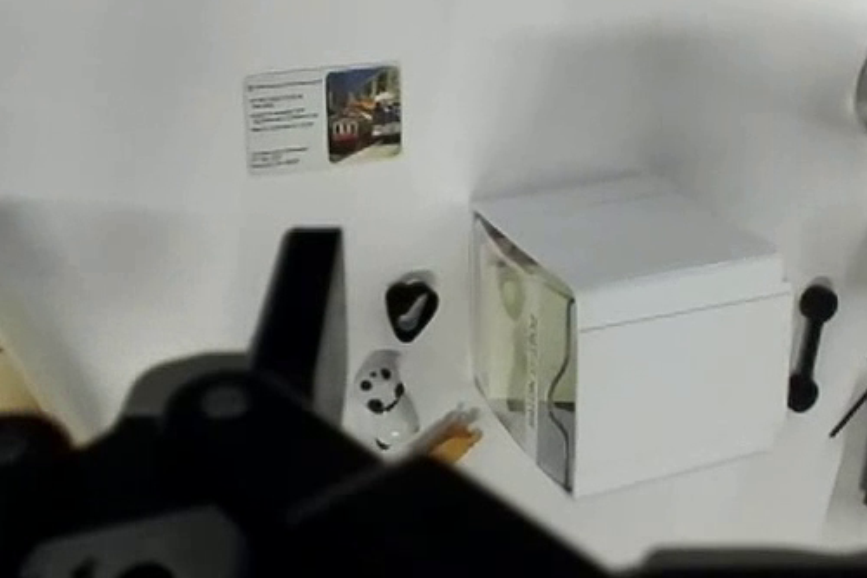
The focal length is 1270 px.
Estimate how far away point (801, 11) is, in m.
0.754
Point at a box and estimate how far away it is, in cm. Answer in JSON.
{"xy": [628, 315], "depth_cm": 59.6}
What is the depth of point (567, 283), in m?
0.595
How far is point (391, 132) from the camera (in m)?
0.681
